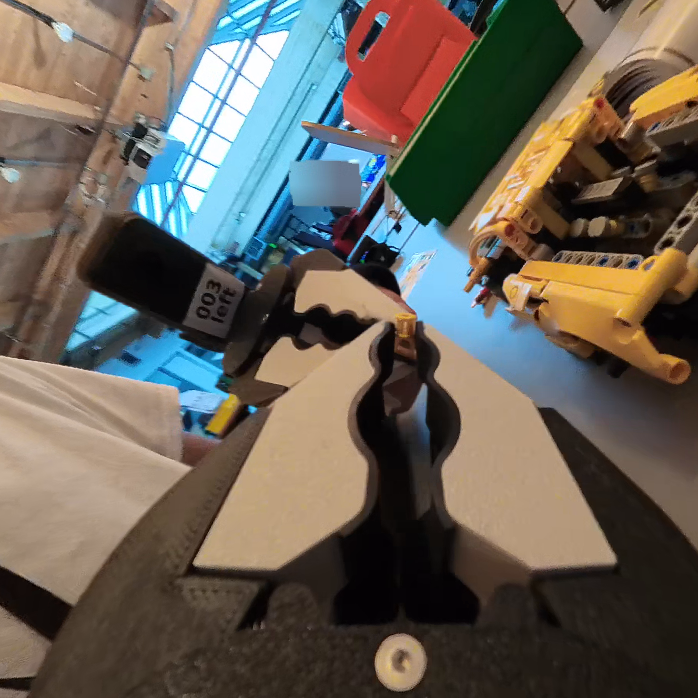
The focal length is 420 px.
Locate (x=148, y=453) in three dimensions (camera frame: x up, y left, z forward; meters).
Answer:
(-0.092, 0.162, 0.385)

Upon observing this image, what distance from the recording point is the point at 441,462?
0.255 ft

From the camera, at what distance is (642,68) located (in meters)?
0.222

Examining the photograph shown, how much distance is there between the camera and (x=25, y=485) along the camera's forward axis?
30.8 cm

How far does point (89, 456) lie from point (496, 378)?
35.4 centimetres

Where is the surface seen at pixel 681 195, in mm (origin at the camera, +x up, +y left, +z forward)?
(56, -125, 143)

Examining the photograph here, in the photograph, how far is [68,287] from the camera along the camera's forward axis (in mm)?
5305

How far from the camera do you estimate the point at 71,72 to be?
4479mm

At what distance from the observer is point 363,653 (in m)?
0.049

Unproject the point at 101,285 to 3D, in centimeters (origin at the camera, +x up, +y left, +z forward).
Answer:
(2.9, 11.6, 23.0)

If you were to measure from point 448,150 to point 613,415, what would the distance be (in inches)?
18.83

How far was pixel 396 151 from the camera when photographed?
1048 mm

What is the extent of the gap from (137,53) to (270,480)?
19.802 ft

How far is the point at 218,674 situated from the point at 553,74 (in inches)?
25.58

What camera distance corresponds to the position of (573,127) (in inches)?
7.02

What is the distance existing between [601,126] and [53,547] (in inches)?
14.82

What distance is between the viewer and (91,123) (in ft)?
15.193
